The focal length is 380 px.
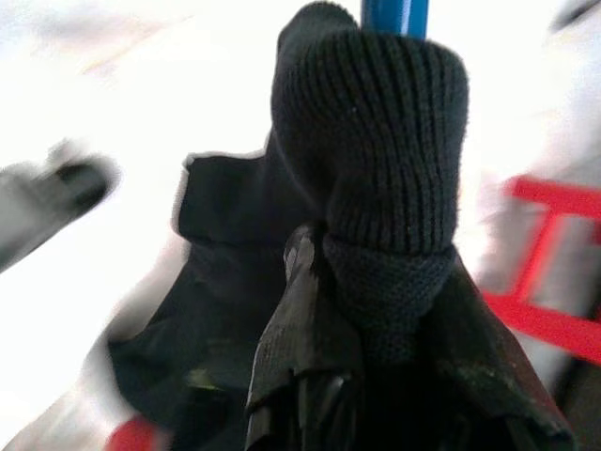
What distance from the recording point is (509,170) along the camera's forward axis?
2.862 ft

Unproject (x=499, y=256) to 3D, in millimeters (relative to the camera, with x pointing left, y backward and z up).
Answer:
(-464, -896, -84)

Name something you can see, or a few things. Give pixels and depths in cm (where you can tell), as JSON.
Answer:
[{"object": "blue hanger", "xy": [394, 14]}, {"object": "black knit garment", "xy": [375, 141], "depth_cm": 5.6}]

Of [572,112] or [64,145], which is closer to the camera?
[64,145]

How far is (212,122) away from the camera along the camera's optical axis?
63.0cm

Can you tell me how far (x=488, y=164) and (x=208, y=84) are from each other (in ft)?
2.083

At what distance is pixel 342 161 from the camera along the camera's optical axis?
0.061 meters

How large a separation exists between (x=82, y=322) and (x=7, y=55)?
0.413 meters

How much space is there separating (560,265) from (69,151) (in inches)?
38.47

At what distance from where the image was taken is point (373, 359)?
62 millimetres

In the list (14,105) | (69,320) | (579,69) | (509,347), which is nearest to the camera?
(509,347)

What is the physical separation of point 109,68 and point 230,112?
7.38 inches

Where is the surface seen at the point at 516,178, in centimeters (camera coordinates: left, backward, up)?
(-49.2, -87.1, 9.8)

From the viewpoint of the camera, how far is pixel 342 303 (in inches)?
2.47

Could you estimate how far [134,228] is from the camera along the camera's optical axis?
62.7cm

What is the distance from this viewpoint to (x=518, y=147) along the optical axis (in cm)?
86.6

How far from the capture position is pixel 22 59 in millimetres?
515

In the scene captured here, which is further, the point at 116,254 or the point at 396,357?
the point at 116,254
